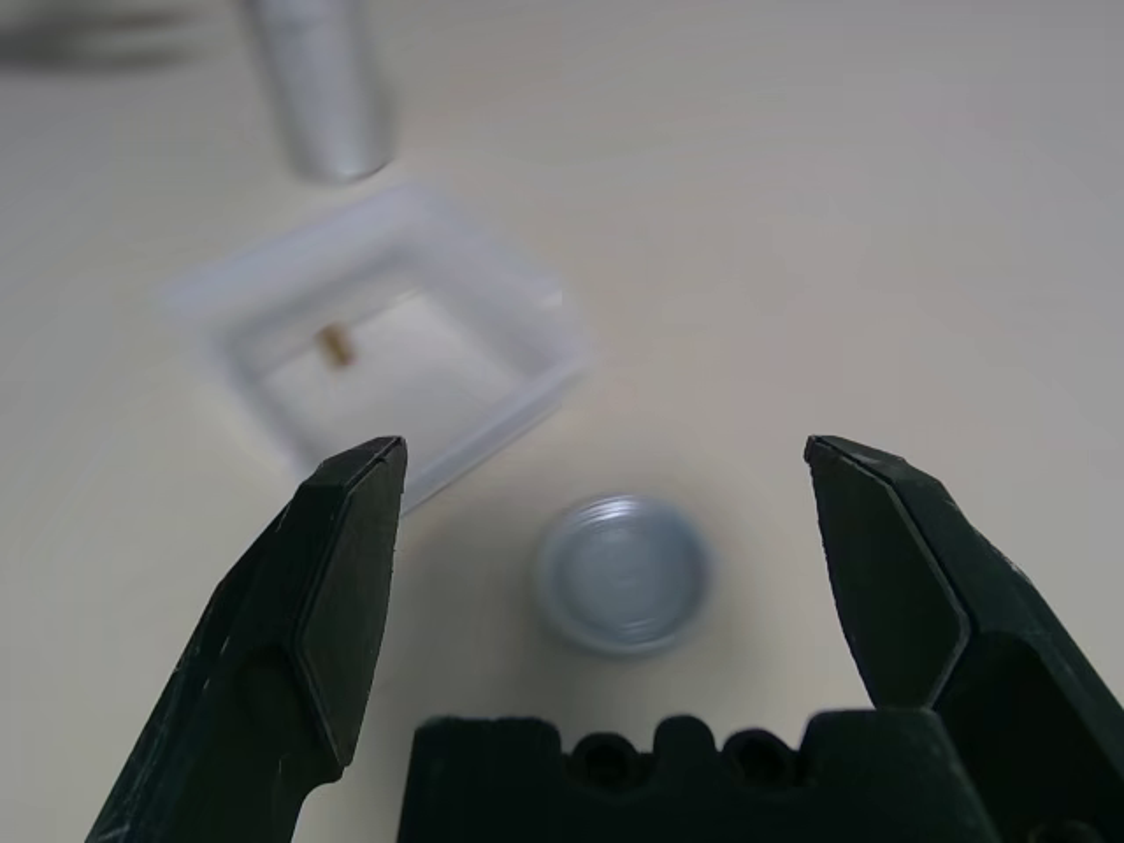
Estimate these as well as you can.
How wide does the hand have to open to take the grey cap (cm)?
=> 5.1
